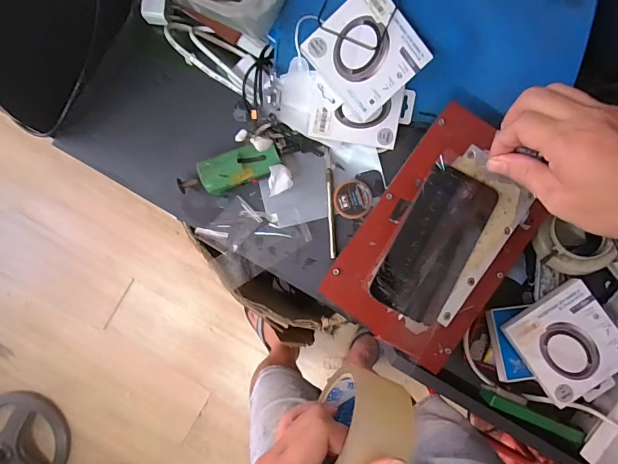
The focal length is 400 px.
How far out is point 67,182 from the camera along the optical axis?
4.408 ft

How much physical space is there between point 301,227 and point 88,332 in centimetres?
111.7

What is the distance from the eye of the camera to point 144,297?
1.319m

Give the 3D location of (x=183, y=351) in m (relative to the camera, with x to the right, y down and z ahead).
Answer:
(-0.397, 0.381, 1.310)

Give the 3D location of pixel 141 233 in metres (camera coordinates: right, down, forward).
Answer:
(-0.538, 0.005, 1.332)

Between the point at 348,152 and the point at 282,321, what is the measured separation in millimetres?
613

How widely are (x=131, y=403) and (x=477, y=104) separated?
1.344 m

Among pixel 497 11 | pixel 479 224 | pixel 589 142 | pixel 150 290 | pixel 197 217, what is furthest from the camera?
pixel 150 290

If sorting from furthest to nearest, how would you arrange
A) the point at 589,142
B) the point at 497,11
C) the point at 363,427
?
the point at 497,11 > the point at 363,427 > the point at 589,142

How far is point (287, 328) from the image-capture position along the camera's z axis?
1.029 m

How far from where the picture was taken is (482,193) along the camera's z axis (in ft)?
1.215

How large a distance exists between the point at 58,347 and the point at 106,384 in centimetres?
19.8

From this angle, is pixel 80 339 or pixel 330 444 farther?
pixel 80 339

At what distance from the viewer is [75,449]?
133.1 cm

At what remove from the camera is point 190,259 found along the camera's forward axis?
4.353 feet

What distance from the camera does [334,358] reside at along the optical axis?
1.300 metres

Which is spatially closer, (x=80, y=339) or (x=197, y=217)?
(x=197, y=217)

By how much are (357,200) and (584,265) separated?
0.275 m

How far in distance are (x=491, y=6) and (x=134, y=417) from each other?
144.1 cm

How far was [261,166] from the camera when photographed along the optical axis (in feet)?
1.623

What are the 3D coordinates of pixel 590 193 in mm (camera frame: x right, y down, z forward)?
(191, -26, 258)

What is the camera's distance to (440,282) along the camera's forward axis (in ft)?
1.222

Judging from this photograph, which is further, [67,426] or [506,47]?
[67,426]
